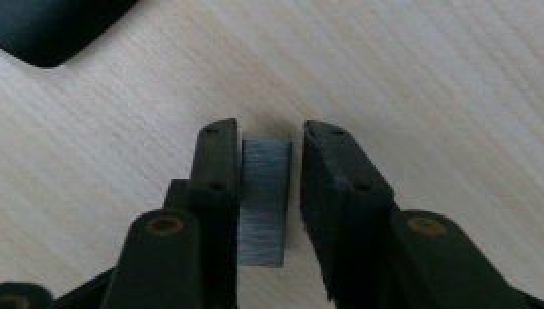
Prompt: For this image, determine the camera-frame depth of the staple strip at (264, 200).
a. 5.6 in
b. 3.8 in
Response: b

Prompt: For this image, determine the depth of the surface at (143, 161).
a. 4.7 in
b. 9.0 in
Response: a

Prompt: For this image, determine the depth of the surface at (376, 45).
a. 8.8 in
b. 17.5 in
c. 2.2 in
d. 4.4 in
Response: d

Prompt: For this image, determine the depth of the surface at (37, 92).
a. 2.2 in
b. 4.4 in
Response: b

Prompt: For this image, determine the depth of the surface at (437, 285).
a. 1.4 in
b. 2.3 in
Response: b

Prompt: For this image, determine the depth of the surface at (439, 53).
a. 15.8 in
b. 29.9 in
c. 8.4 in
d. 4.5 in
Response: d

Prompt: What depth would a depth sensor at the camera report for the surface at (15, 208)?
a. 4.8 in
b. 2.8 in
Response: a

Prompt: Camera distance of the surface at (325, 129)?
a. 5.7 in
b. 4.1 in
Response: b

